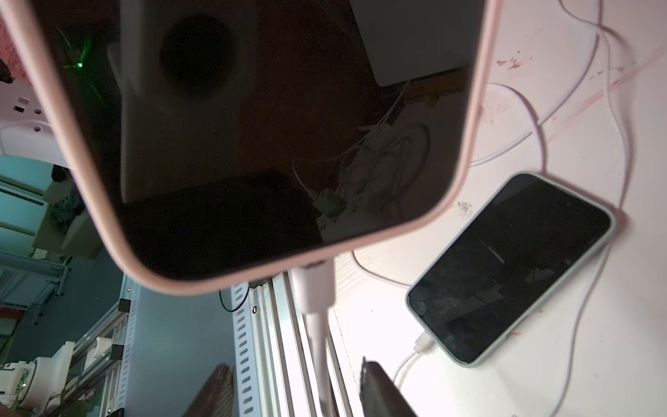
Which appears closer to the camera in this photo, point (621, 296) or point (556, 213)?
point (621, 296)

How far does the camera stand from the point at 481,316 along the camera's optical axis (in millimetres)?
257

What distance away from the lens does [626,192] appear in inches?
9.76

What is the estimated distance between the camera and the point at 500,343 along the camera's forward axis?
24.8cm

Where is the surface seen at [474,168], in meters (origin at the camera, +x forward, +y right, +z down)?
(0.319, 0.137, -0.037)

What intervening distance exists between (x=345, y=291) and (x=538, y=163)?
21.4 centimetres

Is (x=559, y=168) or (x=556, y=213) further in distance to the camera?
(x=559, y=168)

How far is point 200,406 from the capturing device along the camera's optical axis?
69mm

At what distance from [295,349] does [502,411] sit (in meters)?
0.21

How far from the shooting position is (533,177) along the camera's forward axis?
10.79 inches

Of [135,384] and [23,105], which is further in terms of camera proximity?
[135,384]

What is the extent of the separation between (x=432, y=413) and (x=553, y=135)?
0.804 feet

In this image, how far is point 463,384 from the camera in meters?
0.25

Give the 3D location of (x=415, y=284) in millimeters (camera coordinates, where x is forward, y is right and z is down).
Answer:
(294, 75, 67)

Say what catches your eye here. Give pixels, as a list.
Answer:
- pink phone (242,111)
- charging cable (326,387)

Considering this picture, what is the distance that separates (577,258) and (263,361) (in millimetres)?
332

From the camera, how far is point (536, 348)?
0.24 metres

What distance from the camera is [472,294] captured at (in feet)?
0.87
